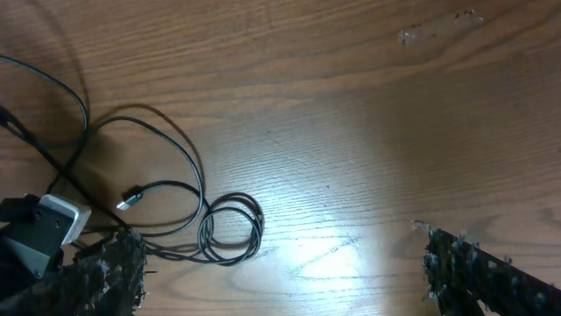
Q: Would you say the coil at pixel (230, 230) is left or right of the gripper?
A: left
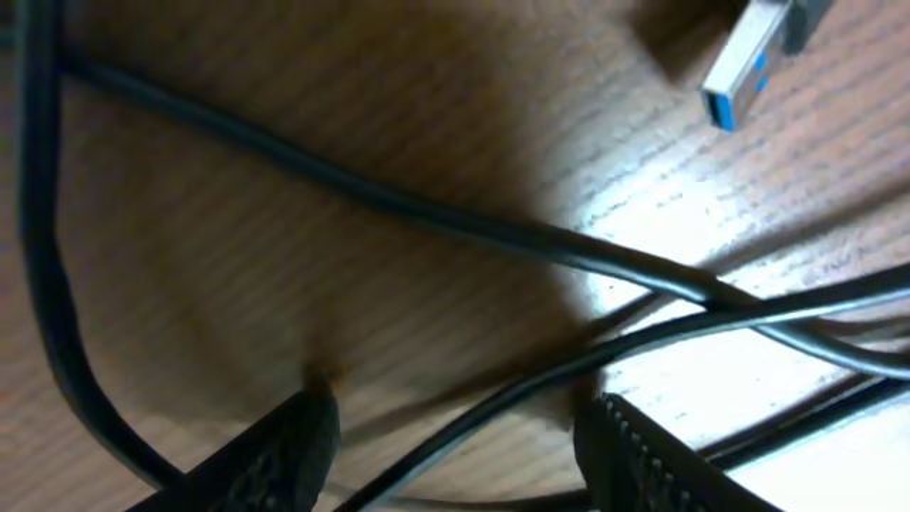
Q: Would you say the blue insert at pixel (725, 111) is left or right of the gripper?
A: right
